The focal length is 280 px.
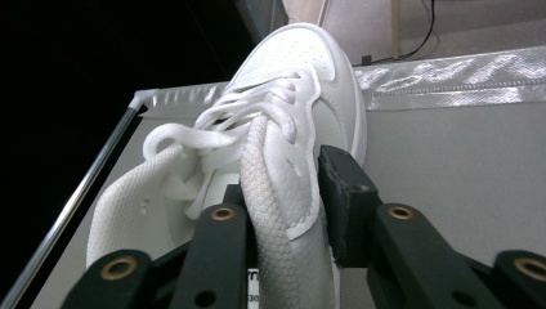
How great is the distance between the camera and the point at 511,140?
15.5 cm

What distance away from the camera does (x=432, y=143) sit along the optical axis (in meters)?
0.171

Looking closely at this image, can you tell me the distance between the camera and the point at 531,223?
132mm

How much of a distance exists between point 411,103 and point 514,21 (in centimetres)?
151.2

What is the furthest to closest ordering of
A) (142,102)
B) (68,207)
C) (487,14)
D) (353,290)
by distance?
1. (487,14)
2. (142,102)
3. (68,207)
4. (353,290)

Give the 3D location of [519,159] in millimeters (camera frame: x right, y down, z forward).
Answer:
(132, 3, 148)

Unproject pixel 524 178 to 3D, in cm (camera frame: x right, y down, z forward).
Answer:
(13.0, 1.2, 14.3)

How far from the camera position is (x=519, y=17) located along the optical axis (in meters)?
1.220

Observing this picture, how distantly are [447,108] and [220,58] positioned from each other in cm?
114.1

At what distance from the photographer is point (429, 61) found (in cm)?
19.7

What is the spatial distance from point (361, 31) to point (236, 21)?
74.4 centimetres

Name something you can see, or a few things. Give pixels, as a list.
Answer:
- white sneaker [283,160]

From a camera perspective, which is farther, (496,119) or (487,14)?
(487,14)

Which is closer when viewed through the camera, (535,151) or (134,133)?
(535,151)

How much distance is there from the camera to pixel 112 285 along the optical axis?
2.11 inches

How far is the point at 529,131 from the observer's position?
154 mm

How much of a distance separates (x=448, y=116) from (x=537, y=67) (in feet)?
0.188

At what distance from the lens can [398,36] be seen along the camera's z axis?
134.2 cm
